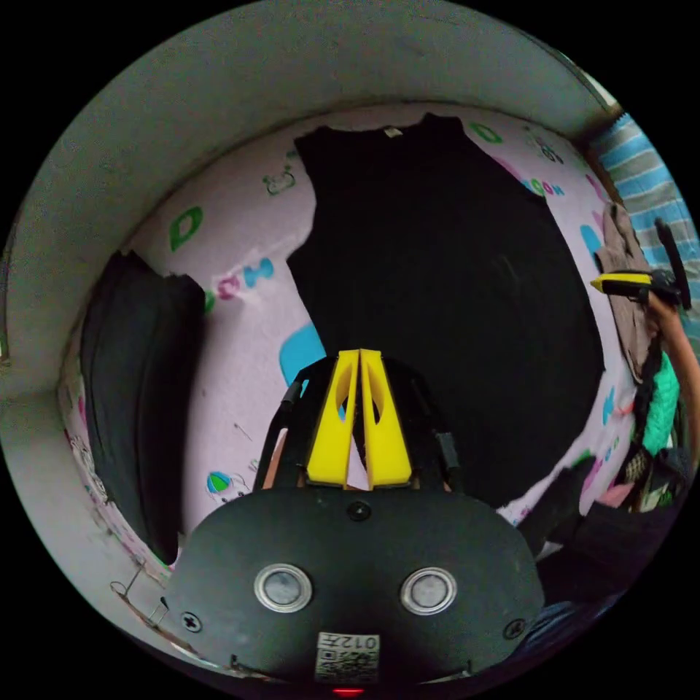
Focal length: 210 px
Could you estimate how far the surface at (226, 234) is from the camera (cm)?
23.9
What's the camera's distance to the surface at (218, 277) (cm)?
24.1
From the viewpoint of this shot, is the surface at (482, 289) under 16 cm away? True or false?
False
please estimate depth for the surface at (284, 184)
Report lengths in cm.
23.4
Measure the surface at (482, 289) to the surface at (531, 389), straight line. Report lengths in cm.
15.9
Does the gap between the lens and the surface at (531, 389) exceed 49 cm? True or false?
False
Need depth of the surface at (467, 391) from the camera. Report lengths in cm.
23.0
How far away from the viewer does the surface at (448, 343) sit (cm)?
23.0
